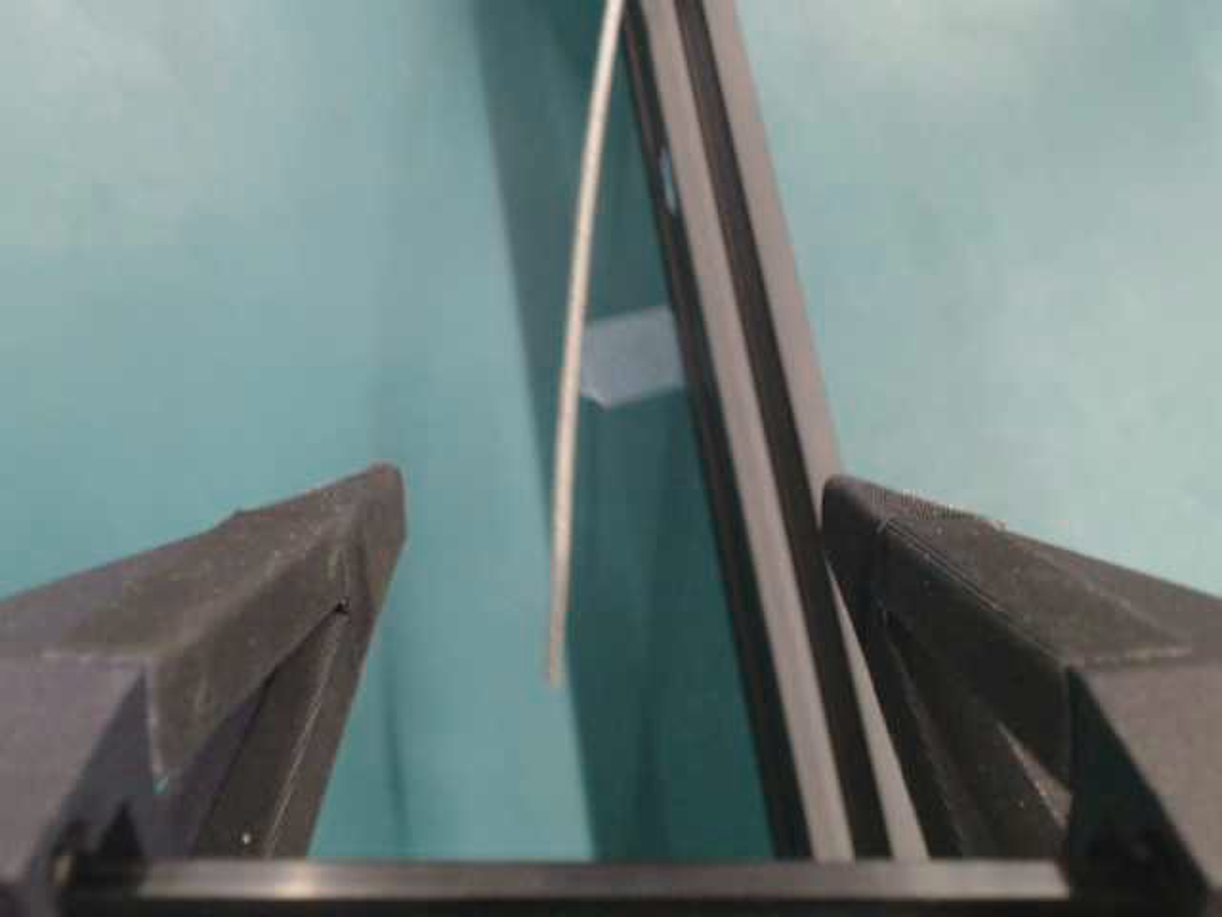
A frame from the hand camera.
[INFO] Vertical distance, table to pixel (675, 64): 3.5 cm.
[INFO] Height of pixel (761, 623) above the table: 3.7 cm.
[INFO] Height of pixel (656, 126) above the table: 3.2 cm.
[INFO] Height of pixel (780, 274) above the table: 3.7 cm.
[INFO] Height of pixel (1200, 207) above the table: 0.0 cm.
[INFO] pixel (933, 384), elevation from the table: 0.0 cm.
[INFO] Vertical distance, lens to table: 21.9 cm.
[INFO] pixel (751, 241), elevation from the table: 3.7 cm.
